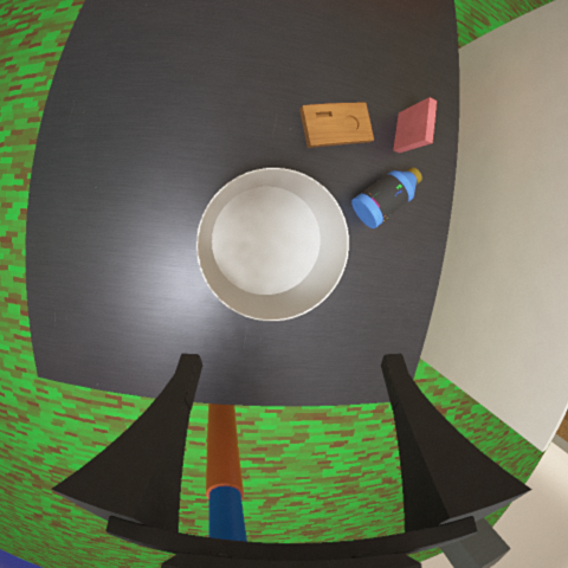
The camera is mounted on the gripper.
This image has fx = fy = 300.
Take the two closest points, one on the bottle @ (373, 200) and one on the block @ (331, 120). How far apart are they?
6.2 cm
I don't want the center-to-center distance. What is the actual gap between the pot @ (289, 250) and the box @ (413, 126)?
18.2 cm
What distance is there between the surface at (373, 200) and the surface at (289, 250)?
15.9 cm
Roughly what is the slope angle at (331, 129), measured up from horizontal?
0°
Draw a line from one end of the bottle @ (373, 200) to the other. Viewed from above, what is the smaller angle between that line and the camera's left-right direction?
37°
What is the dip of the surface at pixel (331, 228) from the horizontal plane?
79°
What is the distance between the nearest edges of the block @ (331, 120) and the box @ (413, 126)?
5.1 cm
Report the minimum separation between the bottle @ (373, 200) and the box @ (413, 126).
3.2 cm
